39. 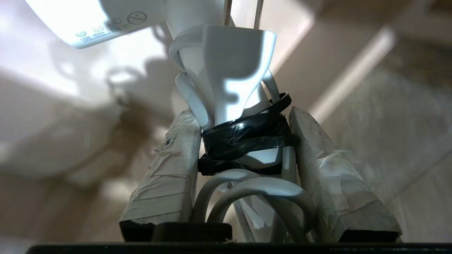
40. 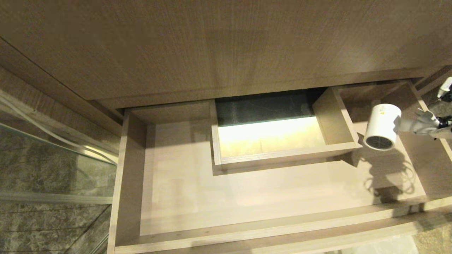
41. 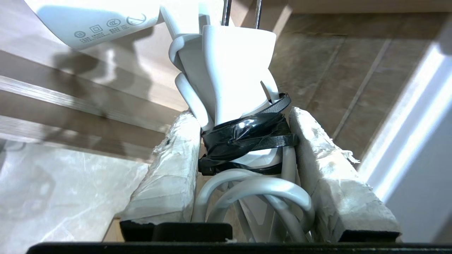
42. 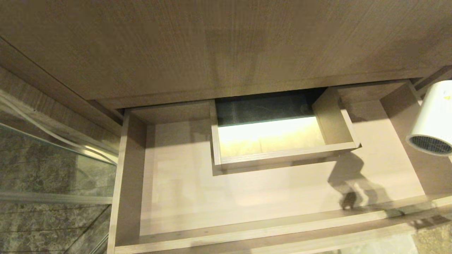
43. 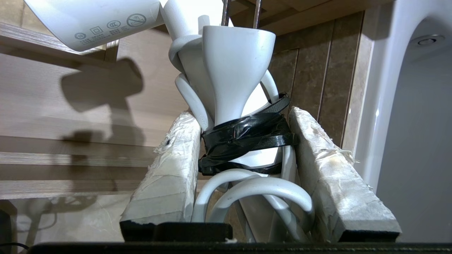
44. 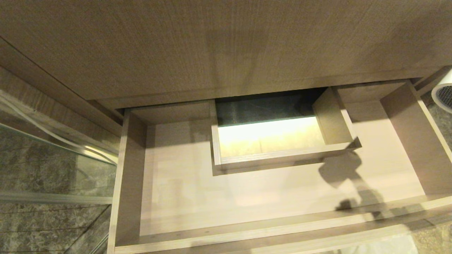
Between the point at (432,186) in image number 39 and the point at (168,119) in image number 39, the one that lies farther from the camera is the point at (168,119) in image number 39.
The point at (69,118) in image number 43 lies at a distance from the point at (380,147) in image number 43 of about 57 cm.
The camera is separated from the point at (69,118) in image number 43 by 41 cm.
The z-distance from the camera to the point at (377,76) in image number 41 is 34 cm.
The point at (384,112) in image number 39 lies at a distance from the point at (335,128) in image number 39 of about 6 cm.
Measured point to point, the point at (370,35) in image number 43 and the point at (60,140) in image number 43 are 58 cm apart.
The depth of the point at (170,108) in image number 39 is 32 cm.
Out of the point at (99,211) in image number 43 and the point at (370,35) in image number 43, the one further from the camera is the point at (99,211) in image number 43.
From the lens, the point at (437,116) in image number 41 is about 35 cm away.
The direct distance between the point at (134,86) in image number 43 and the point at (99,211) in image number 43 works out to 42 cm.
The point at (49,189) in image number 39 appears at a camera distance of 21 cm.
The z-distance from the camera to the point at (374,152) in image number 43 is 40 cm.
